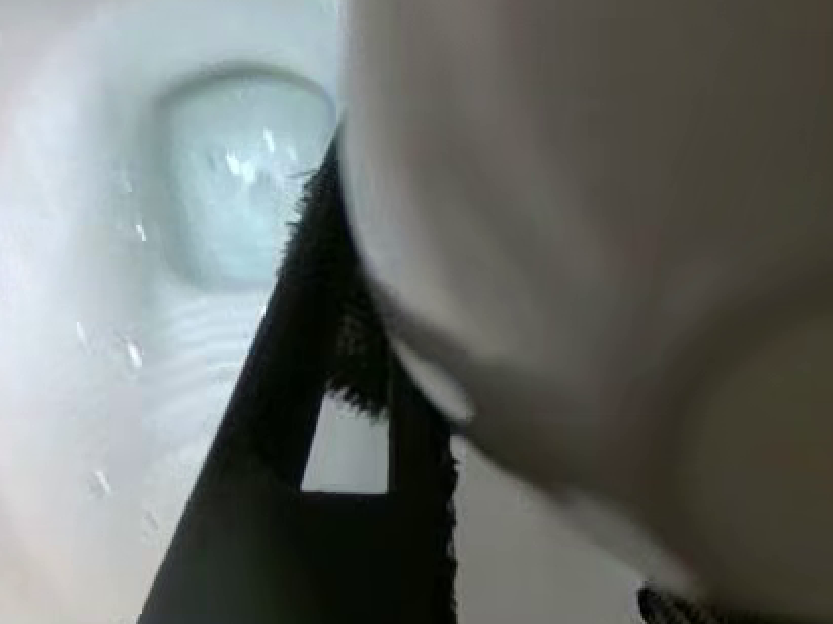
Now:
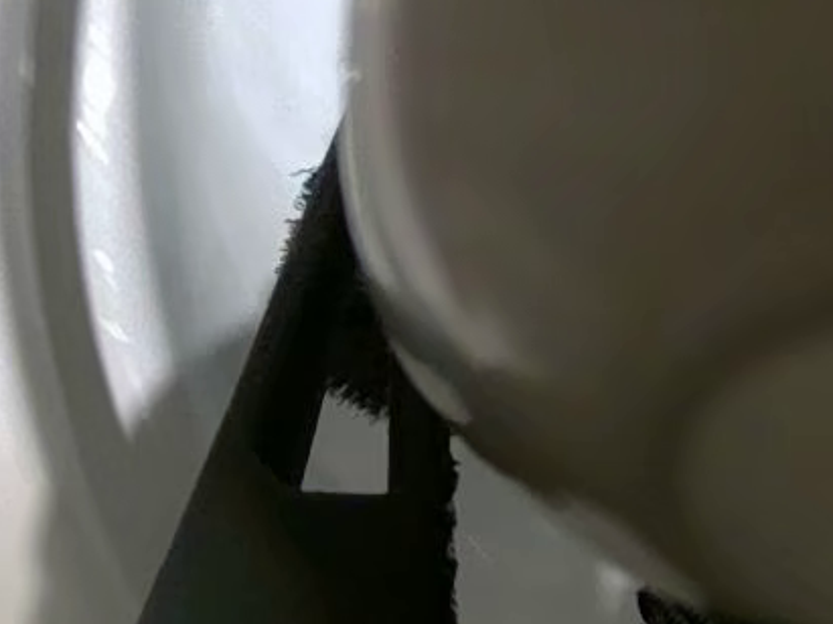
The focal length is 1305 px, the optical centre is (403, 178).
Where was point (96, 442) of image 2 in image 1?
out of view
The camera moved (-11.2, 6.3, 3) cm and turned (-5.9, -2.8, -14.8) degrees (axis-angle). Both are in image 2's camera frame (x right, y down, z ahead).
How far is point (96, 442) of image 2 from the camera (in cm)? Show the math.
Match in image 1: out of view, so can't triangulate
Depth by eye ≈ 31.9 cm
